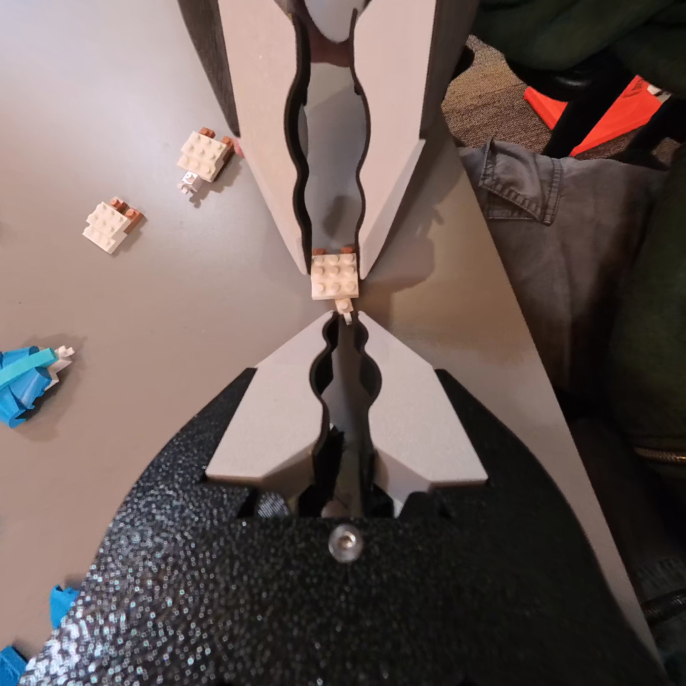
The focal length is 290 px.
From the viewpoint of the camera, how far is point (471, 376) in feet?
0.467

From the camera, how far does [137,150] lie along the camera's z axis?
198 millimetres

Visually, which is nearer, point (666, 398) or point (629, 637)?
point (629, 637)

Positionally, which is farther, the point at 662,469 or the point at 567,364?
the point at 567,364

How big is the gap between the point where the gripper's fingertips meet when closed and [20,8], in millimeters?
399

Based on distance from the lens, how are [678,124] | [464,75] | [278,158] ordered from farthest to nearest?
[464,75]
[678,124]
[278,158]

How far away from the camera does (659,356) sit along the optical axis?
0.169 meters

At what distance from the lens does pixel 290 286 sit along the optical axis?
164 millimetres

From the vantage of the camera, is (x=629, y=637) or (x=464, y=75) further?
(x=464, y=75)

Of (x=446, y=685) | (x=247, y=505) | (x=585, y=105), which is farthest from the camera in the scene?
(x=585, y=105)

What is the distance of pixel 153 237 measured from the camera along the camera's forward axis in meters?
0.181

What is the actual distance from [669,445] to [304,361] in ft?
0.741

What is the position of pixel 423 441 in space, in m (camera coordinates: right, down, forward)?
(0.020, 0.025, 0.072)

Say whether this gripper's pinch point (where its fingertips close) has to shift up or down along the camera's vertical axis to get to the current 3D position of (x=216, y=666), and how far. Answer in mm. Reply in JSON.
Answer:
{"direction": "down", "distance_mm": 57}

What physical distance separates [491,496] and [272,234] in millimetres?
165

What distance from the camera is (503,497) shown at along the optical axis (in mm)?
60

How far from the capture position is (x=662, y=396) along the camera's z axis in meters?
0.170

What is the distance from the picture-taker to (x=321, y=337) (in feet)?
0.363

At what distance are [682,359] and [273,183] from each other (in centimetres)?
23.4

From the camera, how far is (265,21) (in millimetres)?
93

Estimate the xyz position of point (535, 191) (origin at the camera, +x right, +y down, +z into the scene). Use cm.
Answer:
(16.1, -12.7, 24.1)

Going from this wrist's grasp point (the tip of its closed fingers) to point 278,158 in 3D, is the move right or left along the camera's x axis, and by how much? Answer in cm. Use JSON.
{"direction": "left", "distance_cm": 2.6}

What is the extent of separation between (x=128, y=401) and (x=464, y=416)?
17.1 cm

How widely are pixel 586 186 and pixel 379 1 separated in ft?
0.811

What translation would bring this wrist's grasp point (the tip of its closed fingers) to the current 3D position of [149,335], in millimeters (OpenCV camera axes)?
(-111, 11, 13)

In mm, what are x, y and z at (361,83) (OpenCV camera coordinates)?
(6, -89, 99)

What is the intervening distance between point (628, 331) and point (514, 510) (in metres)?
0.200
